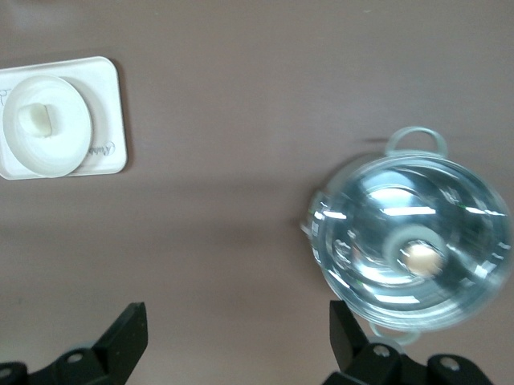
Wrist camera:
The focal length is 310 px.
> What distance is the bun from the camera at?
approx. 58.9 centimetres
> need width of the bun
approx. 5.4 centimetres
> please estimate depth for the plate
approx. 61.5 centimetres
